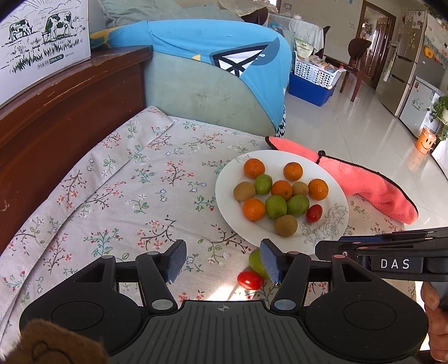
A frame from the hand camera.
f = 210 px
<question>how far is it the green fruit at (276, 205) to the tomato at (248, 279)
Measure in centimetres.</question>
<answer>10.3</answer>
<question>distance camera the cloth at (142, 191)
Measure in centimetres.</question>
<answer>29.5</answer>
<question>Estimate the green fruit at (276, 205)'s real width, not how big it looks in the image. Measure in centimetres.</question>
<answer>3.0</answer>
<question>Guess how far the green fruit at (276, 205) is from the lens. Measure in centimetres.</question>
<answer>26.3</answer>
